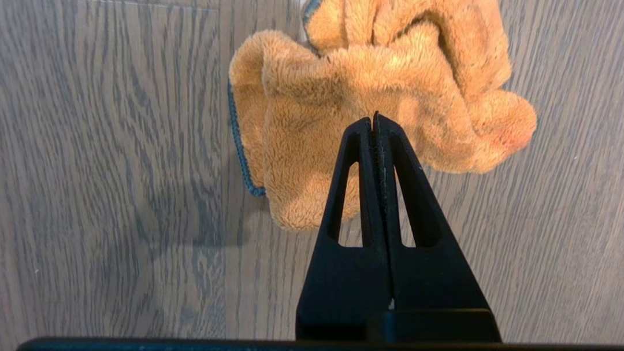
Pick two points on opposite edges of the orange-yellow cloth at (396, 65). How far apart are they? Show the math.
Physical size ≈ 16.8 cm
Edges: (230, 120), (504, 31)
Size in pixels = sqrt((504 - 230)^2 + (120 - 31)^2) = 288 px
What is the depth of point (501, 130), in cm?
22.2
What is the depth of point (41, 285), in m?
0.259
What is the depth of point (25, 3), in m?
0.205
